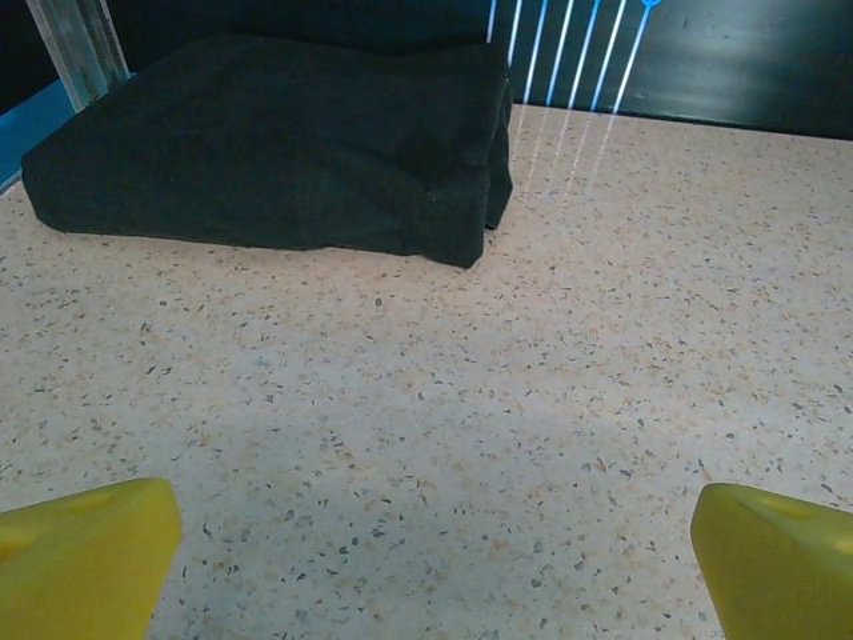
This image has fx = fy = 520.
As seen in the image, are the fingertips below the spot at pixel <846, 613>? No.
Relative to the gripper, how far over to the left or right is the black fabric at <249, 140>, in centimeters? Left: 9.5 cm.
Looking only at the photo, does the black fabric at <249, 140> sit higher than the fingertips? Yes.
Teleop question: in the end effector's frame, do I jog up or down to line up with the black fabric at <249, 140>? Up.
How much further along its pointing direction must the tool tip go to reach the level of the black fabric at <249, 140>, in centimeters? 20.5 cm.
